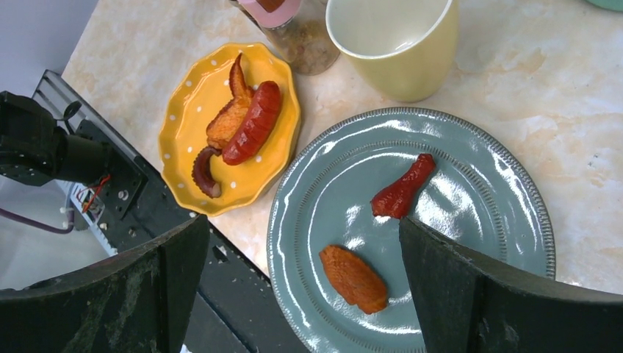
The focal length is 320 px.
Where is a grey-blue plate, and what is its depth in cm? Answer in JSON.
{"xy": [477, 220], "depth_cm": 23.4}
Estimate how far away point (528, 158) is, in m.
0.234
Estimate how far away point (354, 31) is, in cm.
23.7
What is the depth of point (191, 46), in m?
0.430
